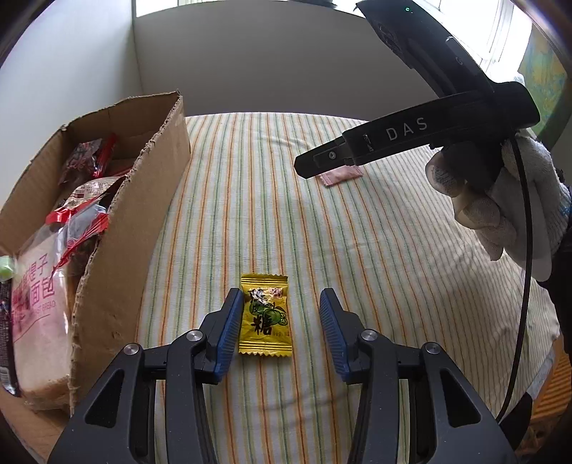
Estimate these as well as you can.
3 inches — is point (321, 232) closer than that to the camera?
nope
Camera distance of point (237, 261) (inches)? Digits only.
5
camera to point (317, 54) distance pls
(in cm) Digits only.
47
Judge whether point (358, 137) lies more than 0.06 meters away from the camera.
yep
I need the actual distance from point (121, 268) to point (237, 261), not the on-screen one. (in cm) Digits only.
7
